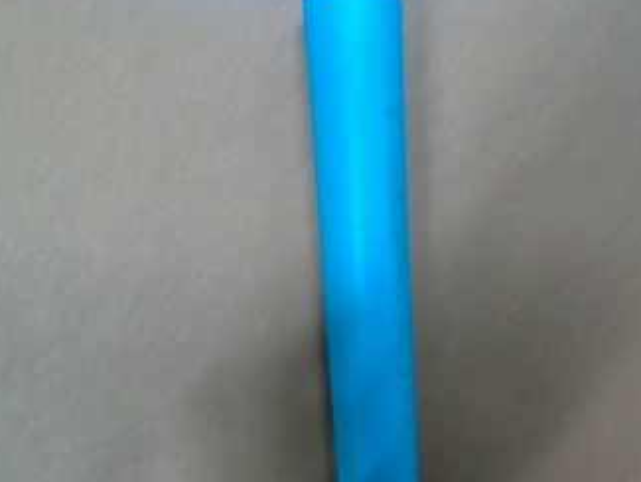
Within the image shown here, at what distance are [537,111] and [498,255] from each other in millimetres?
27

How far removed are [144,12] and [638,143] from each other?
8.8 cm

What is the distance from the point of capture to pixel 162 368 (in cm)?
14.5

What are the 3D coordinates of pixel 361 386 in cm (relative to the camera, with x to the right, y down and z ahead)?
(0.7, 2.4, 12.6)

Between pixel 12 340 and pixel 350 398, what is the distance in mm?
64

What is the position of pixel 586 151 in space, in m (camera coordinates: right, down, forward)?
(0.048, -0.016, 0.135)

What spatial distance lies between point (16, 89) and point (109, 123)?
0.02 m

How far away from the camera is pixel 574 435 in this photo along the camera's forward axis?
0.14 meters

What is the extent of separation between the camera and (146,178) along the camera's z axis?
0.460 ft

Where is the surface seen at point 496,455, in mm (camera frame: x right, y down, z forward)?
(34, 42, 144)

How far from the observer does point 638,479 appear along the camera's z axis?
0.14 metres

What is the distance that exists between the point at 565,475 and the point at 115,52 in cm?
11.3

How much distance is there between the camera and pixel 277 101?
13.7cm

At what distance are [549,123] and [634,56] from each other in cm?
1.9

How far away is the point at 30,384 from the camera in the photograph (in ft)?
0.48

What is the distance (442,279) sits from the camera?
0.459 ft

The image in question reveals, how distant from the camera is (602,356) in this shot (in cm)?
14.1

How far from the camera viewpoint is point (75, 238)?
142 millimetres
